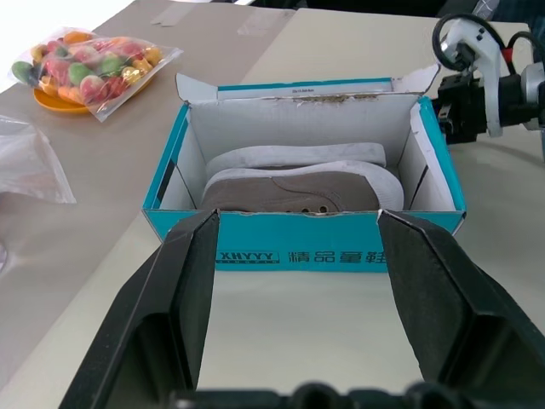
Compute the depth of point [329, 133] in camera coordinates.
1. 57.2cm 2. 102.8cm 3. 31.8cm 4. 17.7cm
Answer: 3. 31.8cm
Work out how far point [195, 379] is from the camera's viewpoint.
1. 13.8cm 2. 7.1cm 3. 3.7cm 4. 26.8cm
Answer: 2. 7.1cm
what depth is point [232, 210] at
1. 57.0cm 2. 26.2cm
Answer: 2. 26.2cm
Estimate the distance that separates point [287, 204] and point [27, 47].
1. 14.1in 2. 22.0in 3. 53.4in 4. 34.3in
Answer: 2. 22.0in
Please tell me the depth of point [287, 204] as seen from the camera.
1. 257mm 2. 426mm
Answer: 1. 257mm
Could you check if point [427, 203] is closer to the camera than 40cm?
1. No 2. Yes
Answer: 2. Yes
